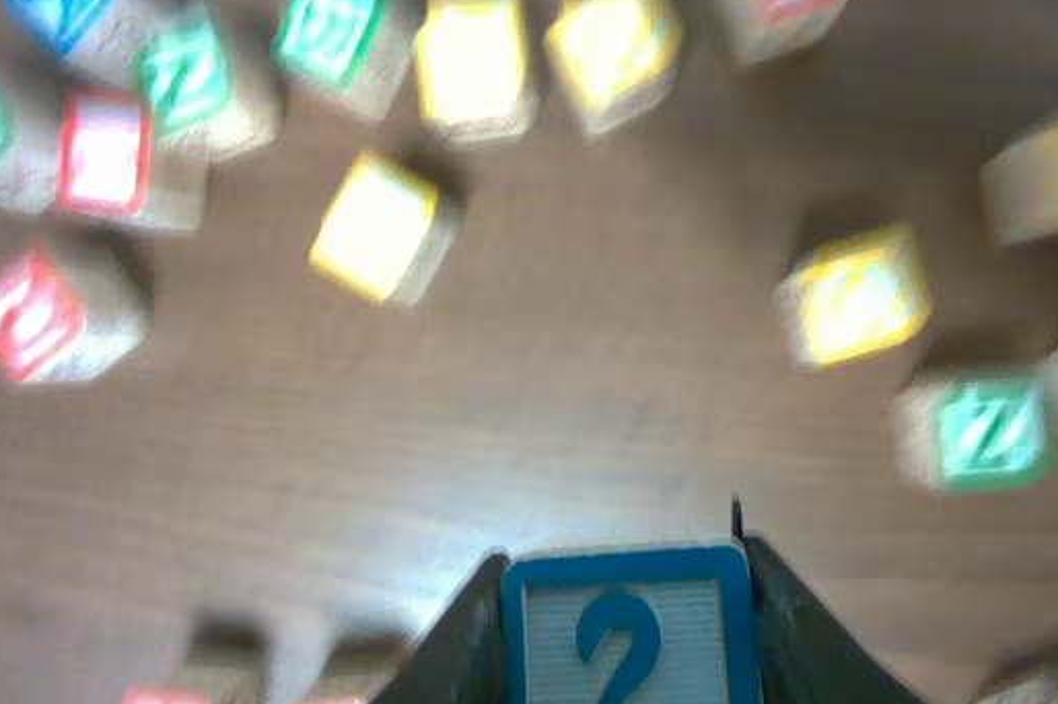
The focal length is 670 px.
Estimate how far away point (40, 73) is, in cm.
25.0
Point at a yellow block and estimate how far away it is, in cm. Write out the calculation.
Pixel: (855, 295)
Edges: (839, 242), (871, 351)
Apparent size = sqrt((871 - 839)^2 + (351 - 242)^2) = 114 px
Physical size: about 3.5 cm
Depth = focal length * physical size / apparent size = 670 * 3.5 / 114 = 20.6 cm
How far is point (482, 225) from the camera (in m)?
0.241
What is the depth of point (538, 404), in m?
0.241
